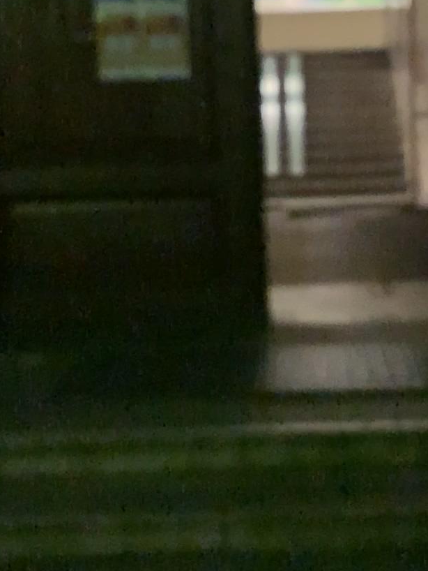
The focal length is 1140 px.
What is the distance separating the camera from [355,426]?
402 cm

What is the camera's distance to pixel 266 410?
419cm

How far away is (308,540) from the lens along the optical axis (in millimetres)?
3662

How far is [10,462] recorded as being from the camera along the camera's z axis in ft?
13.0

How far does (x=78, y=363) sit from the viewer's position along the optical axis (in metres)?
4.85
